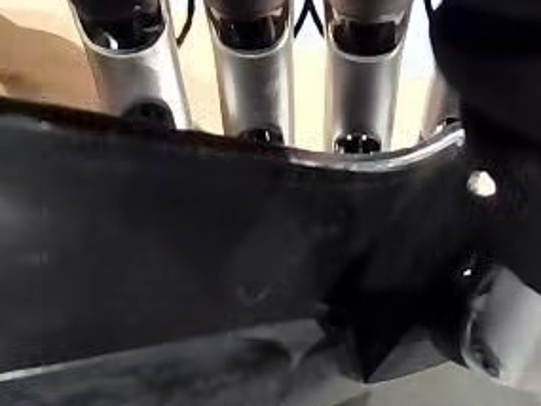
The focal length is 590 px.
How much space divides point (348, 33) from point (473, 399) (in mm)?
110

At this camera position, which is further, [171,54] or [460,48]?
[171,54]

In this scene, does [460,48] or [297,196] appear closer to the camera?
[460,48]

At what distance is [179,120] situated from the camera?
0.438 feet

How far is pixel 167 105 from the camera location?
13.0 centimetres

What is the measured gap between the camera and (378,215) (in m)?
0.123

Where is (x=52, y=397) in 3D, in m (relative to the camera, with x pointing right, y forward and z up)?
(-0.041, 0.109, -0.036)

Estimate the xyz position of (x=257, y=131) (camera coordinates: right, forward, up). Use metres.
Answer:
(-0.003, 0.147, 0.017)

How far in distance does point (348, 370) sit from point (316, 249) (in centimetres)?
3.7

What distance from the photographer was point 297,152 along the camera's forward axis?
0.343 ft

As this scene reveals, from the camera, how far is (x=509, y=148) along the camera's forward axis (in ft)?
0.230

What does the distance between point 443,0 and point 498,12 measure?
0.010 metres

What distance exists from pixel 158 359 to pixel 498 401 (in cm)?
11.2

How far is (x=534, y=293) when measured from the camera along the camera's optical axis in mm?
84

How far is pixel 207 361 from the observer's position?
0.124 meters

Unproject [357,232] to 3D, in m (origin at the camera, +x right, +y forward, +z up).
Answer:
(0.018, 0.124, -0.006)

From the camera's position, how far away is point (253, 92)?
14.0 centimetres

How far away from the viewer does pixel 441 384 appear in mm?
165

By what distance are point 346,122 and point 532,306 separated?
7.4 cm

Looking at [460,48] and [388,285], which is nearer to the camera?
[460,48]

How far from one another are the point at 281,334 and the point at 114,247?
0.143ft
